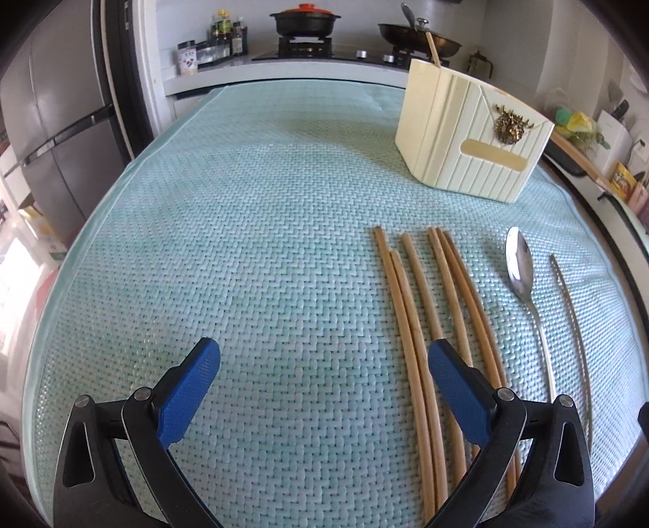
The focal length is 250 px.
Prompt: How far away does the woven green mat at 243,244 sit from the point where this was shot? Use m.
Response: 0.178 m.

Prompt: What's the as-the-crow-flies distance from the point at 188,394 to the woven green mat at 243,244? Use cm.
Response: 12.2 cm.

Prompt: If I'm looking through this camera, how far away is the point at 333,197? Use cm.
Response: 21.3 cm.

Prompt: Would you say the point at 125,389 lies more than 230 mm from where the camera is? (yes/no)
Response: No.

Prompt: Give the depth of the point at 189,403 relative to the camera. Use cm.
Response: 7.4 cm.

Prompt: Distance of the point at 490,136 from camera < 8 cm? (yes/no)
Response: No.

